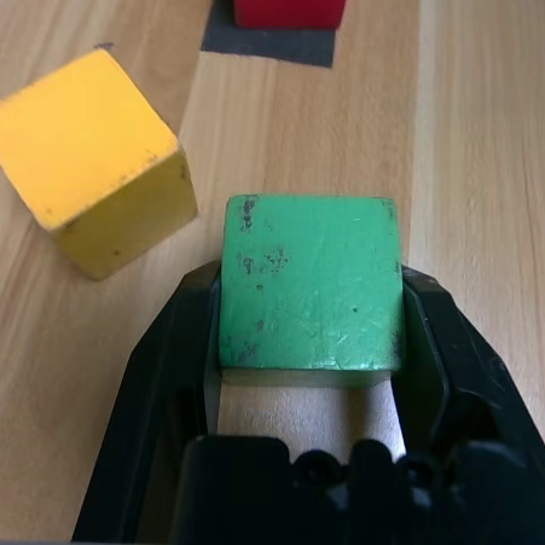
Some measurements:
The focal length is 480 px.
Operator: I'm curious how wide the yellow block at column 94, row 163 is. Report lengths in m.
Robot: 0.037 m
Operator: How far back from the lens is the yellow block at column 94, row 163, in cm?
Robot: Maybe 11.2 cm.
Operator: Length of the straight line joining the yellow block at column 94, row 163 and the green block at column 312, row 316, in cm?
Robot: I'd say 6.2 cm.
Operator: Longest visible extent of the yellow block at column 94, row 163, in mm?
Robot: My estimate is 52 mm.
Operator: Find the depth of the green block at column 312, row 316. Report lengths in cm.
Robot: That's 9.8 cm.
